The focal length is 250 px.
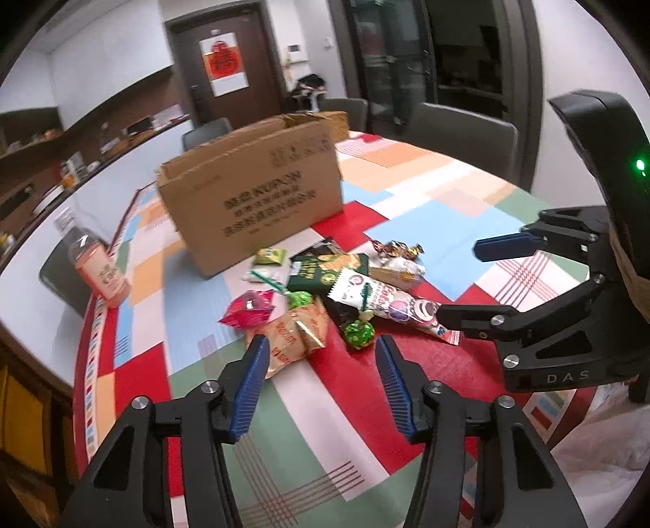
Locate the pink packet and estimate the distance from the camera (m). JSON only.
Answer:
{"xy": [248, 311], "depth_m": 0.223}

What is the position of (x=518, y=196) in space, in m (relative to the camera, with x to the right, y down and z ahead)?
(0.368, -0.149, 0.344)

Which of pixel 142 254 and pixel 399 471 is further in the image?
pixel 142 254

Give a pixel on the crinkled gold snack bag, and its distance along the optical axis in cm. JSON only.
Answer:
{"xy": [297, 337], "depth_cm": 19.8}

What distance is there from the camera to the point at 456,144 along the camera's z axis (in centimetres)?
55.8

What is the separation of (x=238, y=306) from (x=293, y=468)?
0.152 m

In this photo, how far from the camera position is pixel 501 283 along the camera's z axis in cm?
22.9

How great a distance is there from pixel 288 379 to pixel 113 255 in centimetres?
55.5

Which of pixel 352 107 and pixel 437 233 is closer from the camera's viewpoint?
pixel 437 233

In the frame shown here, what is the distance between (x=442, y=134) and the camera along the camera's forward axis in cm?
58.5

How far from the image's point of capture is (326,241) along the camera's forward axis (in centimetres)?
31.1

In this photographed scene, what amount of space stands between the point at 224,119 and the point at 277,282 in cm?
175.2

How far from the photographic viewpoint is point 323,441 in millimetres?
162

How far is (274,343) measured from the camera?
0.647 ft

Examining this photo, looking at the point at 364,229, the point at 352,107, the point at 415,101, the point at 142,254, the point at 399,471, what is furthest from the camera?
the point at 415,101

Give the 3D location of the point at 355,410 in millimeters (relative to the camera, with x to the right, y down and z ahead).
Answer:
(26, 106, 176)

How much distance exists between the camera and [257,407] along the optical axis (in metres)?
0.189

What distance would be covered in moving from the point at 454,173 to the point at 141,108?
233.5 cm

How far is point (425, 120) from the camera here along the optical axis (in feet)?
2.002
